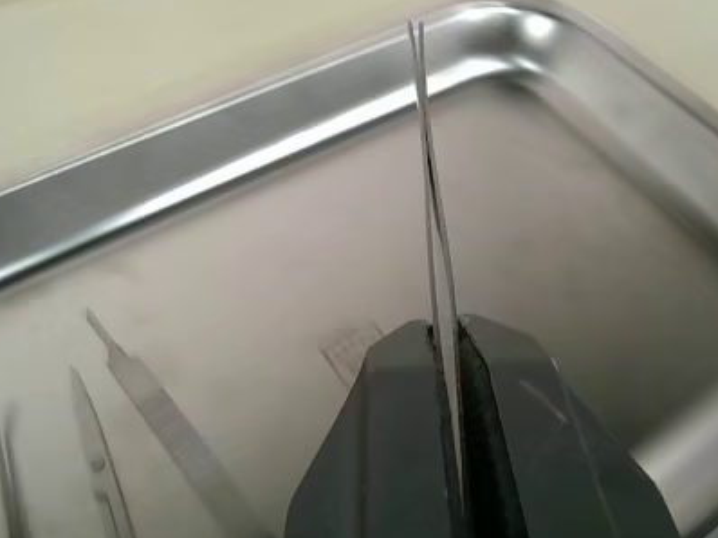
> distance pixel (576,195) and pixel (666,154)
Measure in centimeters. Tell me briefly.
Estimated: 4.1 cm.
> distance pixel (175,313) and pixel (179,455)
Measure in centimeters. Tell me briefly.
Estimated: 4.9 cm.
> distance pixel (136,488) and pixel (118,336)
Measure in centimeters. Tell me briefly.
Estimated: 5.2 cm.
